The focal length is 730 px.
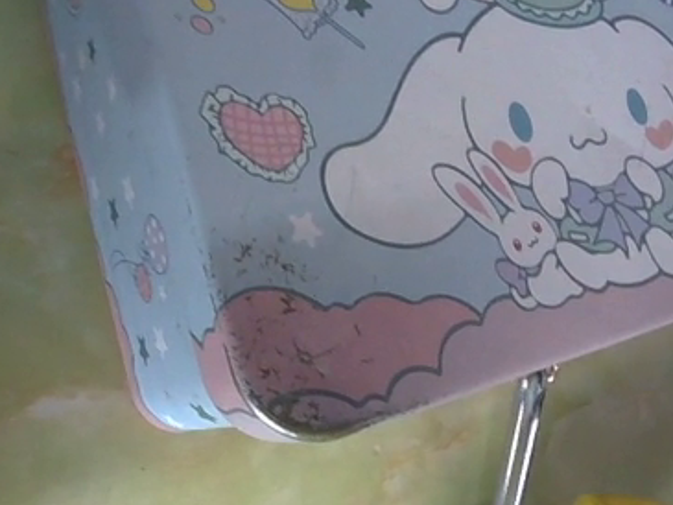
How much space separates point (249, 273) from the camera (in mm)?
111

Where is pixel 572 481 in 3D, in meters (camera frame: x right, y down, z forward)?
(0.071, 0.070, 0.230)

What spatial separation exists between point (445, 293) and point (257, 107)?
4.5cm

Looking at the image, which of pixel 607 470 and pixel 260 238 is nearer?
pixel 260 238

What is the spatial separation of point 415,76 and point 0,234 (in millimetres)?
102

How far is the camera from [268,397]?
10.7 centimetres

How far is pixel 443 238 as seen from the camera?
0.427 feet

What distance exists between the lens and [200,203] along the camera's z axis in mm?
109

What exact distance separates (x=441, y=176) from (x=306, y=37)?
3.4cm

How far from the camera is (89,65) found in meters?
0.148

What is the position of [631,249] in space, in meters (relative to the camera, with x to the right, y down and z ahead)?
(0.058, -0.001, 0.153)

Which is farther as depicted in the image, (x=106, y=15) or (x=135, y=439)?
(x=135, y=439)

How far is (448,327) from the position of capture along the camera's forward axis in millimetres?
125

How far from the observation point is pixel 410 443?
205 millimetres

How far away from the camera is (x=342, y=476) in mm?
192

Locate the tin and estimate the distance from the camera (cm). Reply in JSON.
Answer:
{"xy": [430, 93], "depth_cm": 13.7}

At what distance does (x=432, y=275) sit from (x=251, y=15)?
5.4cm

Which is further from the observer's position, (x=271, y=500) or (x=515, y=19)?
(x=271, y=500)
